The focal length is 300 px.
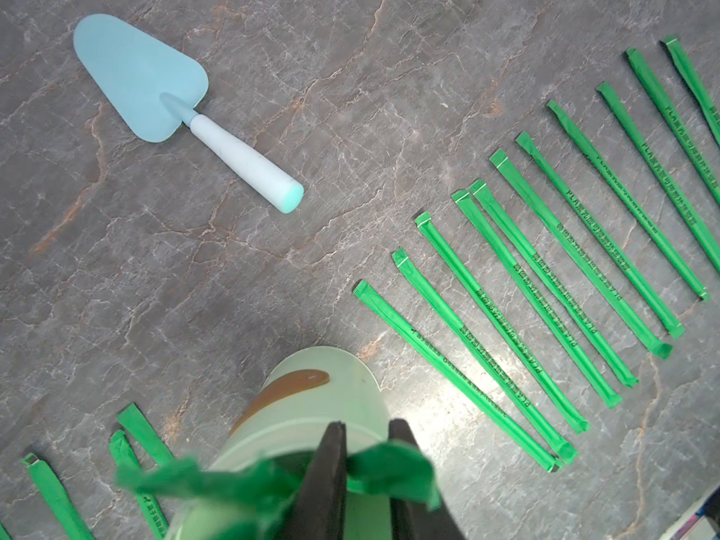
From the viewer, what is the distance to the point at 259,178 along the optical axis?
0.231 meters

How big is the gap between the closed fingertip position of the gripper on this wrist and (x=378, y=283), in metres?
0.175

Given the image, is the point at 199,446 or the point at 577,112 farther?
the point at 577,112

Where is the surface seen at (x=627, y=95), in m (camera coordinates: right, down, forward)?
(0.266, -0.163, 0.298)

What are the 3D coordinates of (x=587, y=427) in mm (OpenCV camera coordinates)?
(206, 134, 275)

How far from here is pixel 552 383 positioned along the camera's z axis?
0.274 m

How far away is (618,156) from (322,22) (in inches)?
12.05

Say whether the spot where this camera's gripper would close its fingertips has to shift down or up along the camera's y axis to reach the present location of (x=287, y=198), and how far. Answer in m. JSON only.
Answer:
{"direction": "up", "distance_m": 0.100}

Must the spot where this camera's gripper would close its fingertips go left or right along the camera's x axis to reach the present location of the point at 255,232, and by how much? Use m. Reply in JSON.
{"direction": "left", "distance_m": 0.088}

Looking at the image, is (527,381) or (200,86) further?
(527,381)

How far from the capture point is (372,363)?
0.861ft

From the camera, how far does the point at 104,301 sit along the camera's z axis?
243 mm

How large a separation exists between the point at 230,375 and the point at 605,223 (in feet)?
1.202

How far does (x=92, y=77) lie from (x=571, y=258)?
0.443 m

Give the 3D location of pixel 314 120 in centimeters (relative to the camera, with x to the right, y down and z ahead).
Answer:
(-4.0, -12.3, 26.5)

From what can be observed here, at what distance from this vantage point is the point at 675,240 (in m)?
0.298

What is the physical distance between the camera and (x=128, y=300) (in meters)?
0.245

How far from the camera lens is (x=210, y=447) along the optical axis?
0.810ft

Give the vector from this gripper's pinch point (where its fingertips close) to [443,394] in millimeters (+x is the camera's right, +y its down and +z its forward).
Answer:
(73, 53, 172)

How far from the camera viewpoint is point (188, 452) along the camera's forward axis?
24.5cm

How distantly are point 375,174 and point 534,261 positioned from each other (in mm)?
164

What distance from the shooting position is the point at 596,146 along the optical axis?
0.962ft

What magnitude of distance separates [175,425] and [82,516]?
9.0 cm

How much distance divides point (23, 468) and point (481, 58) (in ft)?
1.630

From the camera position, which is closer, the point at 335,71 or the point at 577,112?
the point at 335,71
